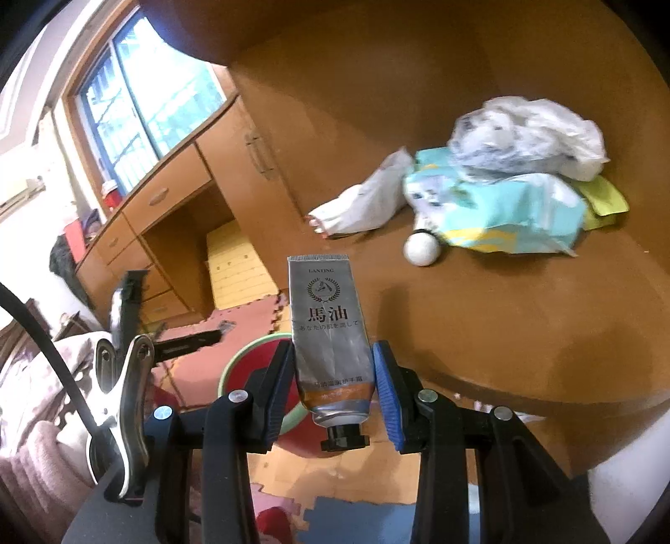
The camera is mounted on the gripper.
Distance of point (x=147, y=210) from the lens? 34 in
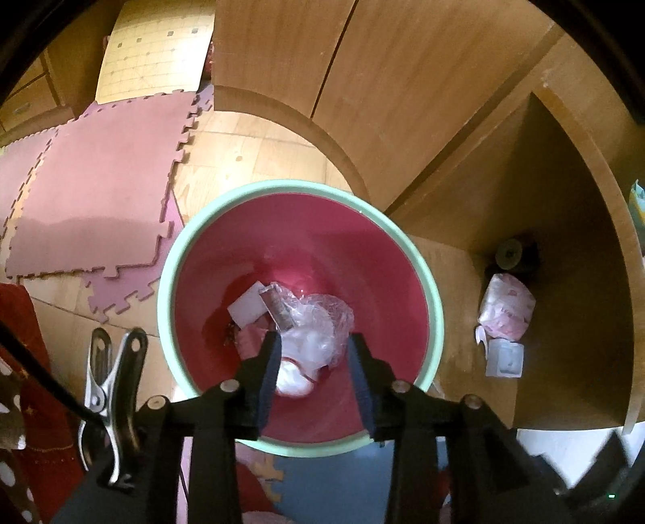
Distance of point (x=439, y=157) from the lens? 9 in
